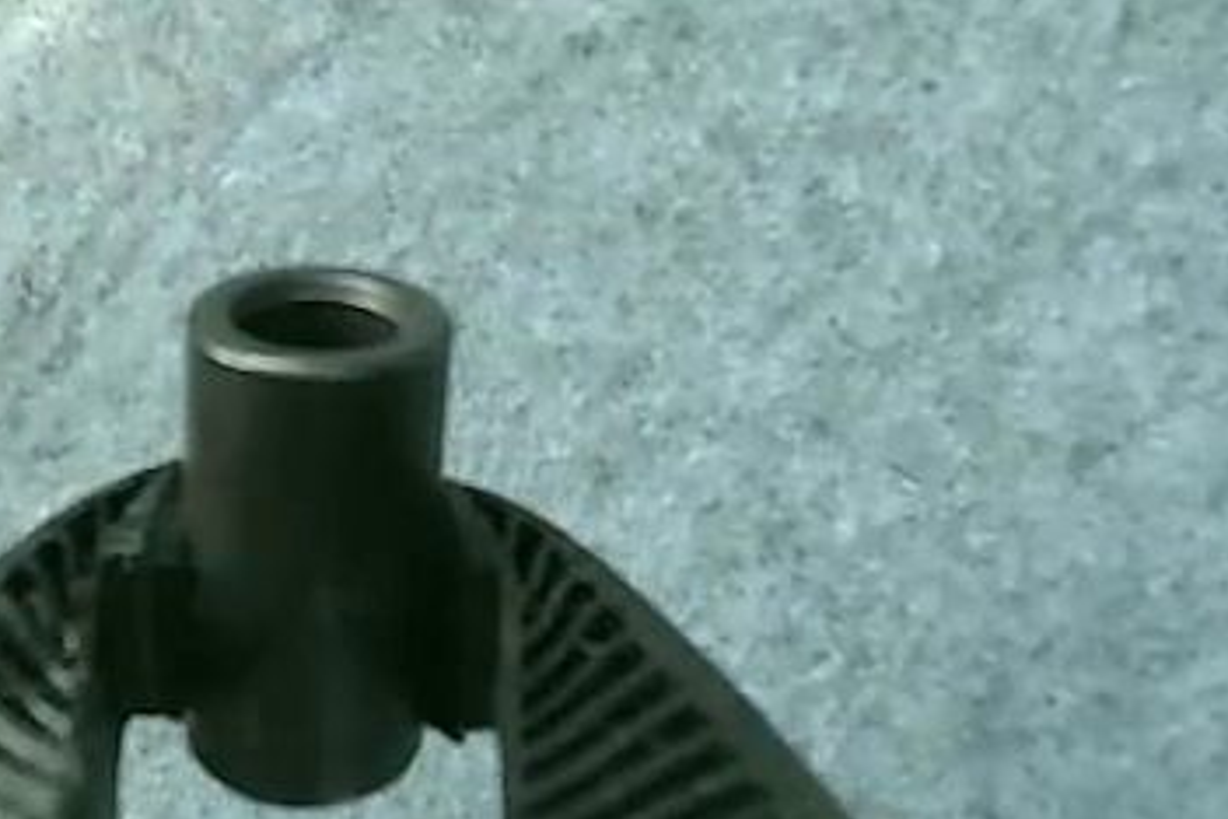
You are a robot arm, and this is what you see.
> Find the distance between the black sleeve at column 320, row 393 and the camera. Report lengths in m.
0.105 m
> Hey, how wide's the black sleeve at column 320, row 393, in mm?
20 mm
